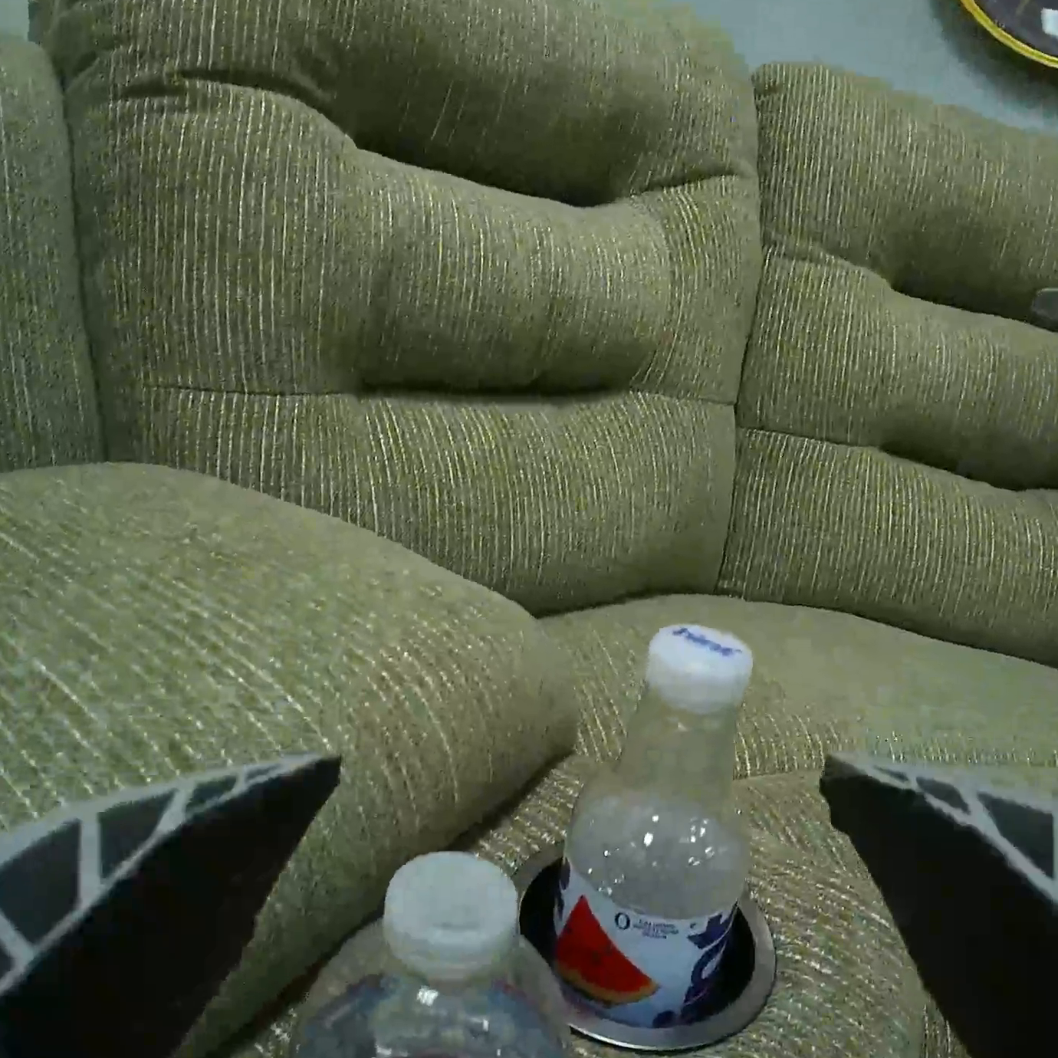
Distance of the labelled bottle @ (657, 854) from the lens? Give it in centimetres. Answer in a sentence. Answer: Measured from the camera, the labelled bottle @ (657, 854) is 24.7 cm away.
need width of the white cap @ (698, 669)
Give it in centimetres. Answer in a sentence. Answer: Width-wise, the white cap @ (698, 669) comes in at 3.3 cm.
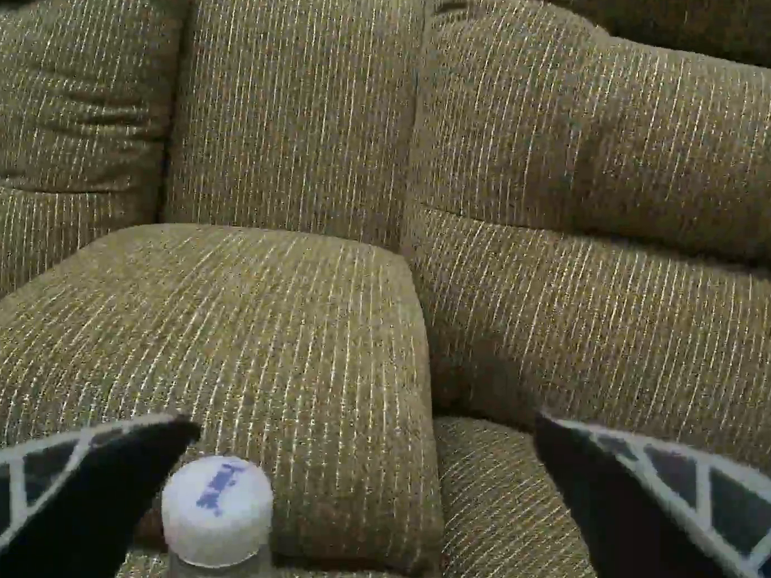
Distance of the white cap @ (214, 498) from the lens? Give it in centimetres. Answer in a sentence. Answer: Measured from the camera, the white cap @ (214, 498) is 16.2 cm away.
